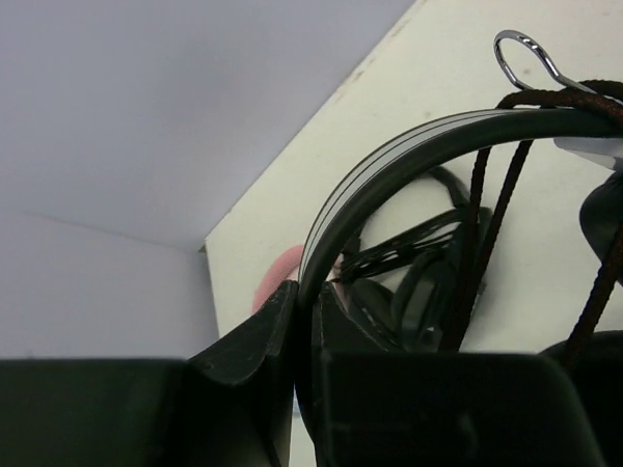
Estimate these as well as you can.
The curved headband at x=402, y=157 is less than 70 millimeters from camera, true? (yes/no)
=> no
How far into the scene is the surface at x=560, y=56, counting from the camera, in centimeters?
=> 36.2 centimeters
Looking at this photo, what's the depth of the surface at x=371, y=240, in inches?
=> 18.6 inches
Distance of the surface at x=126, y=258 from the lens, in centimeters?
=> 70.3 centimeters
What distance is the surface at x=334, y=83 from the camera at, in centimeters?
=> 58.7 centimeters
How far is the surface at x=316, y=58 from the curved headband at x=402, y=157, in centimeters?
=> 49.0 centimeters
